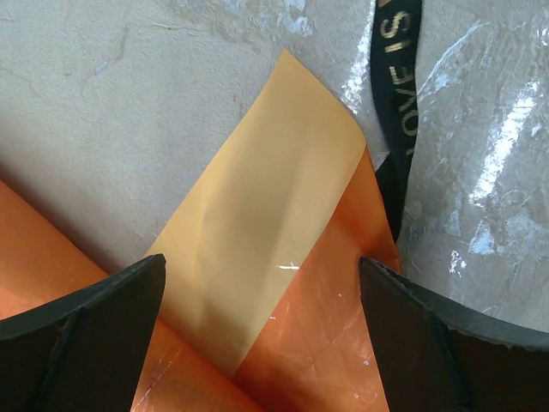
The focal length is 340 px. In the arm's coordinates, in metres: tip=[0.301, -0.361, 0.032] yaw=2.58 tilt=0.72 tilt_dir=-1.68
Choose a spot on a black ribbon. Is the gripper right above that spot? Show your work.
Black ribbon: at (397, 21)
Going straight down, the gripper lands at: (275, 252)
Offset right in the picture ≈ 0.050 m
Offset up in the picture ≈ 0.099 m
Picture right, in the arm's axes = (cos(yaw), sin(yaw)) = (cos(2.58), sin(2.58)) = (-0.846, 0.533)
Picture up, in the arm's axes = (-sin(yaw), cos(yaw)) = (-0.533, -0.846)
Move = offset right * picture right + offset up * picture up = 0.050 * (-0.846, 0.533) + 0.099 * (-0.533, -0.846) = (-0.095, -0.057) m
Goal = tip + move = (0.301, -0.361) + (-0.095, -0.057) = (0.206, -0.418) m
Length of the move = sqrt((-0.095)^2 + (-0.057)^2) = 0.111 m
Lined up (within 0.02 m)? 0.111 >= 0.02, so no
